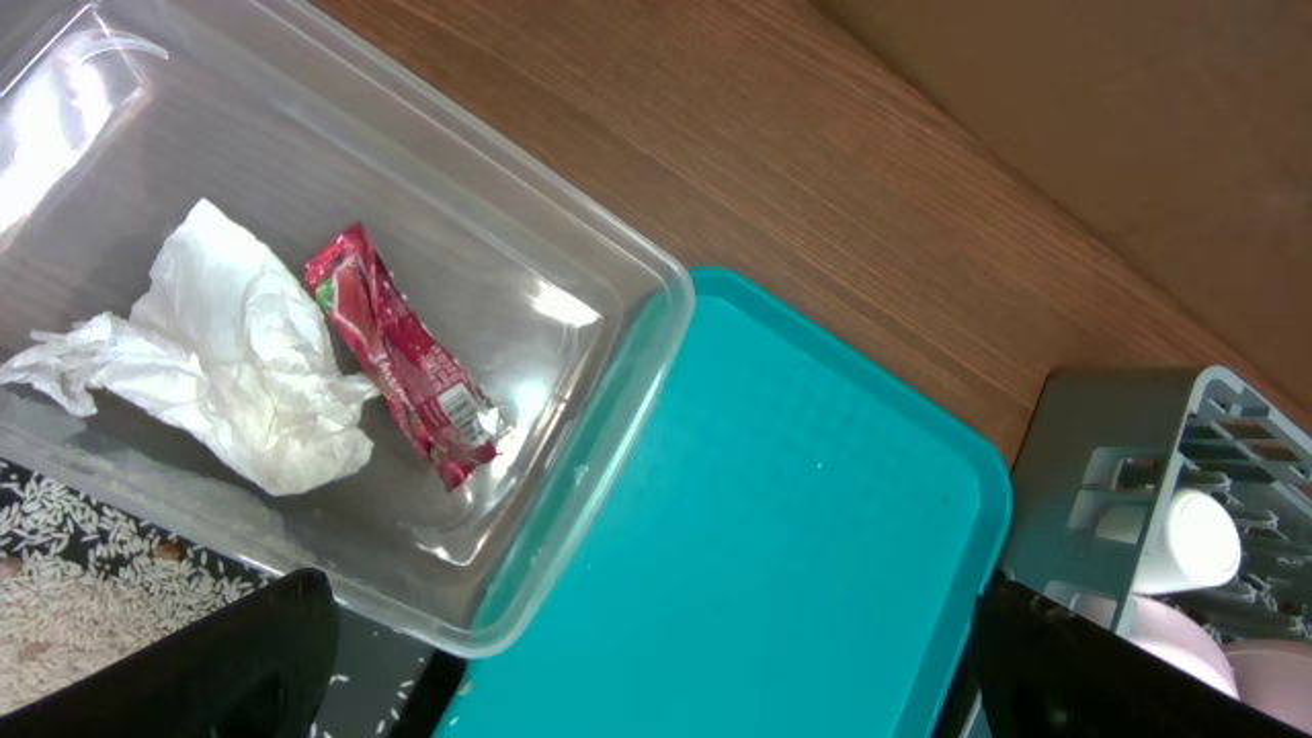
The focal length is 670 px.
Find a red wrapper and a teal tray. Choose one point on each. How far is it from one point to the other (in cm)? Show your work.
Red wrapper: pixel (443, 413), depth ≈ 32.1 cm
Teal tray: pixel (759, 607), depth ≈ 40.9 cm
Offset across the image ≈ 20.7 cm
Depth offset = 40.9 − 32.1 = 8.8 cm
Distance = √(offset across the image² + depth offset²) = √(20.7² + 8.8²) = 22.5 cm
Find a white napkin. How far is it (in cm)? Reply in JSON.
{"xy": [216, 357], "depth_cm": 28.6}
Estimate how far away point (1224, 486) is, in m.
0.51
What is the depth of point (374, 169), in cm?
34.7
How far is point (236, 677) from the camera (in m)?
0.07
